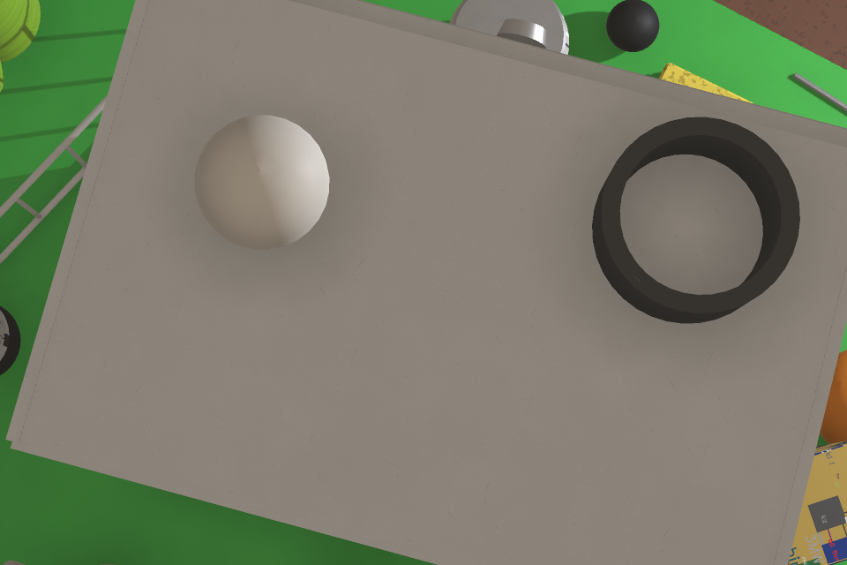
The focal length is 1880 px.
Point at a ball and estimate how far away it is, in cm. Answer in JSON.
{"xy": [262, 182], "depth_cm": 86.8}
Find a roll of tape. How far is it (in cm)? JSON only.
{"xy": [750, 169], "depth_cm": 90.9}
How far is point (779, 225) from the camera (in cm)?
88.5
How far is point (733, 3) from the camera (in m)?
2.284
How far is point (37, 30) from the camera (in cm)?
143.1
